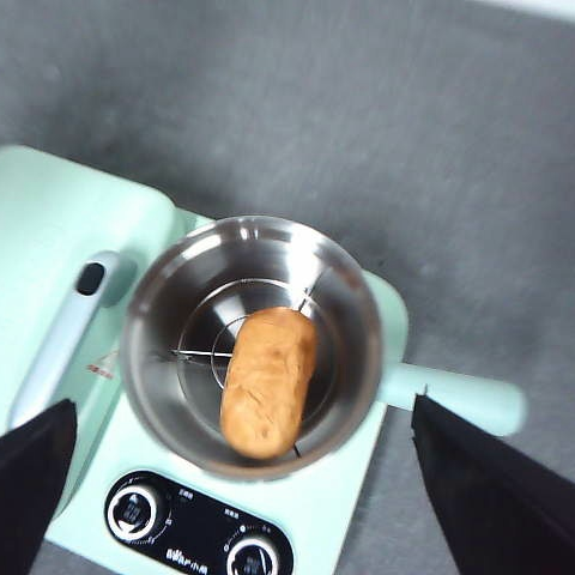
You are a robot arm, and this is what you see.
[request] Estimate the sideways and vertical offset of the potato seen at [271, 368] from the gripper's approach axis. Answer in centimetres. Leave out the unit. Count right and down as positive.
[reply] (1.5, 8.1)
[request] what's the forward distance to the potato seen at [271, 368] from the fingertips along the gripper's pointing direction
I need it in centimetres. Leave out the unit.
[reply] 16.2
